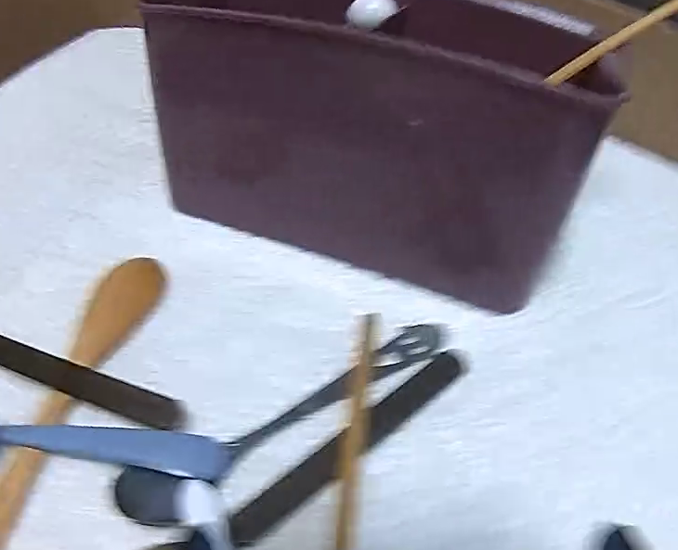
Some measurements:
The white-tipped utensil at [369, 7] appears at a camera distance of 22.7 cm.
Relative to the camera, the purple caddy at [372, 163] sits at a depth of 20.9 cm.
Between the point at [192, 348] and the point at [561, 178], the one that lies farther from the camera is the point at [192, 348].
The point at [243, 95] has a depth from the camera of 21.1 cm.
